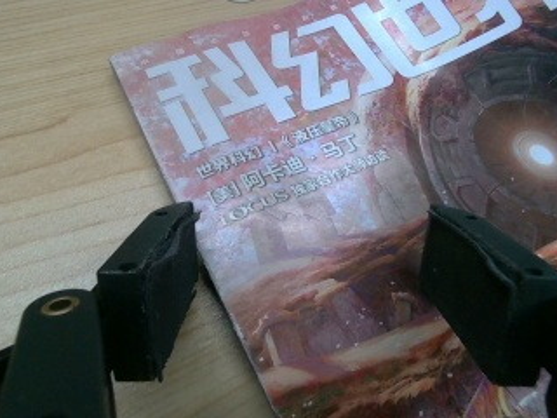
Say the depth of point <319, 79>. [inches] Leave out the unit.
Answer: 5.4
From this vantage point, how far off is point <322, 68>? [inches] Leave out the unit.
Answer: 5.5
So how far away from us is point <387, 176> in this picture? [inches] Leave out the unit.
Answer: 4.8
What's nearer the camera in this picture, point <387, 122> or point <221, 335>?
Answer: point <221, 335>
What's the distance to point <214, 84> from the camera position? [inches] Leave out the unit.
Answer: 5.2
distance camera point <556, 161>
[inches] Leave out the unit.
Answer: 5.1
